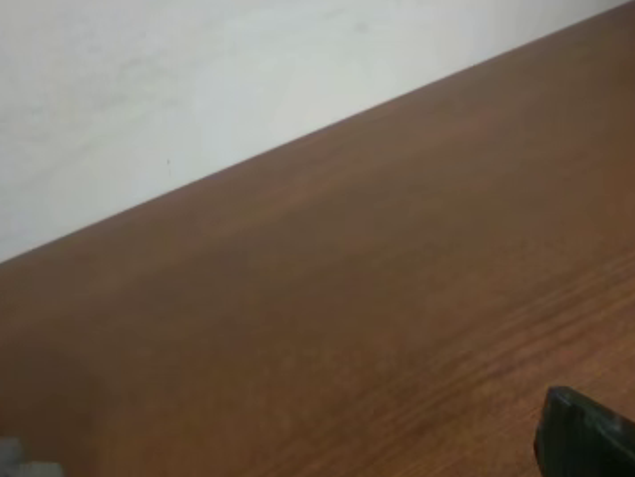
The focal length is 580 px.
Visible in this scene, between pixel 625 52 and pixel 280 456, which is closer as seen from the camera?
pixel 280 456

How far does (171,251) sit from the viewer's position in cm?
51.4

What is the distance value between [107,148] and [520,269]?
413mm

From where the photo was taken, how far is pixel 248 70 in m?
0.620

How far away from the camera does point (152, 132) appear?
59.6cm

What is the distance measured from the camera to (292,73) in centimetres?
64.7

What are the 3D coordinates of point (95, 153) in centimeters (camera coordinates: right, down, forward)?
(-23.1, -8.8, 57.6)

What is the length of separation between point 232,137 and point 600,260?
1.297ft

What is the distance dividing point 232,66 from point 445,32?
282 millimetres

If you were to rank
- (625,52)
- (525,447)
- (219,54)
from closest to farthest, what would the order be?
(525,447) → (219,54) → (625,52)

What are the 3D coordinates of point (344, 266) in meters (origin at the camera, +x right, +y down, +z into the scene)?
(0.019, 0.020, 0.442)

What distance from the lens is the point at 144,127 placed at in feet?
1.938

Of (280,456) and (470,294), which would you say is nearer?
(280,456)

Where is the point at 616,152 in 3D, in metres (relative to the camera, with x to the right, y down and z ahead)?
(0.248, -0.073, 0.504)

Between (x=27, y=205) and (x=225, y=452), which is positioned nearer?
(x=225, y=452)

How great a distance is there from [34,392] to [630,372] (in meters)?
0.366

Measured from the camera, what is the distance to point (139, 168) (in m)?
0.604

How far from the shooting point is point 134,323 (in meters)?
0.434

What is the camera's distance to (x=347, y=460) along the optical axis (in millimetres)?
299

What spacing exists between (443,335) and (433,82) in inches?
18.15

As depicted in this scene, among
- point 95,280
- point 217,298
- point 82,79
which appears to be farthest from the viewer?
point 82,79

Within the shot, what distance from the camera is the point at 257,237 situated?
505 mm

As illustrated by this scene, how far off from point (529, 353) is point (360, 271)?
0.446 ft
